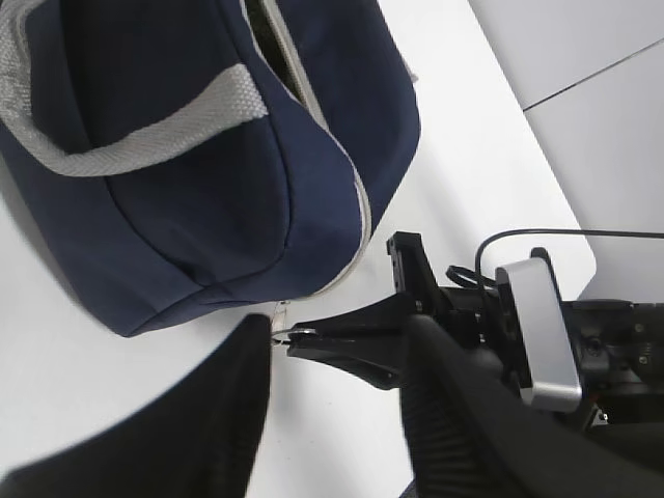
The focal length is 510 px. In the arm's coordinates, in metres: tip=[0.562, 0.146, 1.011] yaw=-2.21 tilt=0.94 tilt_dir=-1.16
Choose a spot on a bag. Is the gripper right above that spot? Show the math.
Bag: pixel (209, 153)
Where the gripper would land: (105, 418)
Gap right in the image ≈ -0.016 m, ignoring height (the point only appears right of the landing spot because of the viewpoint)
Gap up in the image ≈ 0.088 m
Image right, in the arm's axes = (cos(yaw), sin(yaw)) = (cos(-2.21), sin(-2.21)) = (-0.597, -0.803)
Image up, in the arm's axes = (-sin(yaw), cos(yaw)) = (0.803, -0.597)
Move = gap right × image right + gap up × image up = -0.016 × (-0.597, -0.803) + 0.088 × (0.803, -0.597) = (0.080, -0.040) m
Target = tip + move = (0.562, 0.146) + (0.080, -0.040) = (0.642, 0.106) m
Distance to move = √(0.080² + (-0.040)²) = 0.089 m
Lined up (within 0.02 m)? 0.089 ≥ 0.02, so no
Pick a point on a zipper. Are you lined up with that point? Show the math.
Zipper: pixel (305, 92)
Where the gripper would land: (105, 418)
Gap right in the image ≈ 0.036 m
Gap up in the image ≈ 0.151 m
Image right, in the arm's axes = (cos(yaw), sin(yaw)) = (cos(-2.21), sin(-2.21)) = (-0.597, -0.803)
Image up, in the arm's axes = (-sin(yaw), cos(yaw)) = (0.803, -0.597)
Move = gap right × image right + gap up × image up = 0.036 × (-0.597, -0.803) + 0.151 × (0.803, -0.597) = (0.100, -0.119) m
Target = tip + move = (0.562, 0.146) + (0.100, -0.119) = (0.662, 0.027) m
Distance to move = √(0.100² + (-0.119)²) = 0.155 m
Lined up (within 0.02 m)? 0.155 ≥ 0.02, so no
